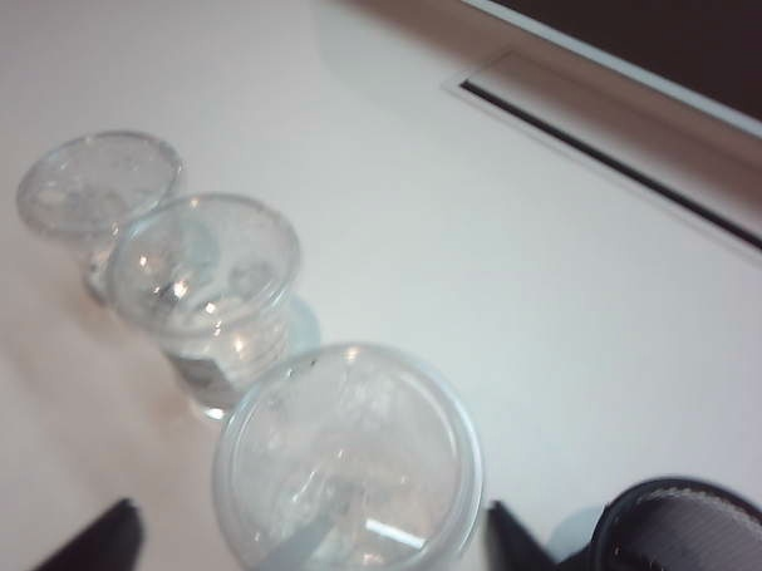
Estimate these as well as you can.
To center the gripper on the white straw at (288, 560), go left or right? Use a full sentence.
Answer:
The white straw at (288, 560) lies to the gripper's left.
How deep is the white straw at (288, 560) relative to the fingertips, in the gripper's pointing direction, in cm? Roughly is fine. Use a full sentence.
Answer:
Projected onto the approach axis, the distance from the fingertips to the white straw at (288, 560) comes to 5 centimetres.
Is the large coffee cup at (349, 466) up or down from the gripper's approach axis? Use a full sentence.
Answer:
In the tool frame, the vertical direction toward the large coffee cup at (349, 466) is down.
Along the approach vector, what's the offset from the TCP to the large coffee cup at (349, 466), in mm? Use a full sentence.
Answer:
For the fingertips to be even with the large coffee cup at (349, 466), the arm must advance 74 millimetres.
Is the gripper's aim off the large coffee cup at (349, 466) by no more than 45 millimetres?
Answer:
no
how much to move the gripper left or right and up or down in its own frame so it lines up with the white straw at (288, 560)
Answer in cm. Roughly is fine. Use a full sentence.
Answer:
The alignment correction needed for the white straw at (288, 560) in the gripper frame is 2 centimetres to the left and 8 centimetres down.
